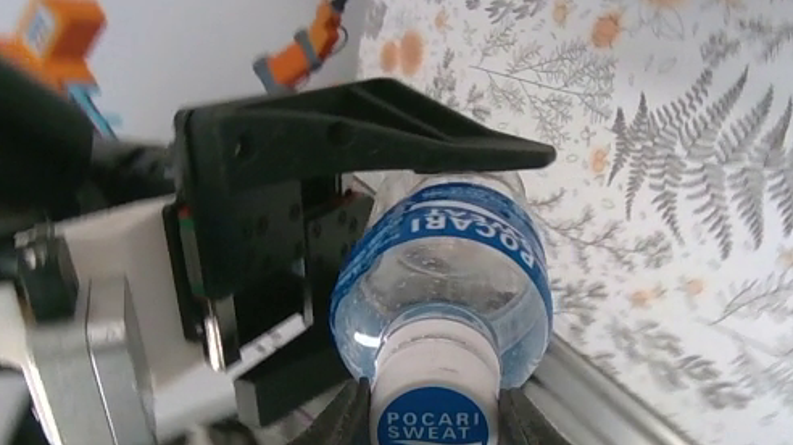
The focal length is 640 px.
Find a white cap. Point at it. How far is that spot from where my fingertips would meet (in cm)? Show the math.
Where the fingertips would meet: at (437, 395), depth: about 14.9 cm
White cap: at (435, 379), depth: about 13.2 cm
Ahead = object depth - fingertip depth = 13.2 - 14.9 = -1.7 cm
Right of the fingertips: about 0.0 cm
Down from the fingertips: about -0.5 cm
Distance = sqrt(ahead^2 + right^2 + down^2) = sqrt((-1.7)^2 + 0.0^2 + (-0.5)^2) = 1.8 cm
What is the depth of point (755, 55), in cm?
32.8
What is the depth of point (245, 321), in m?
0.231
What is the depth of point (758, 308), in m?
0.348
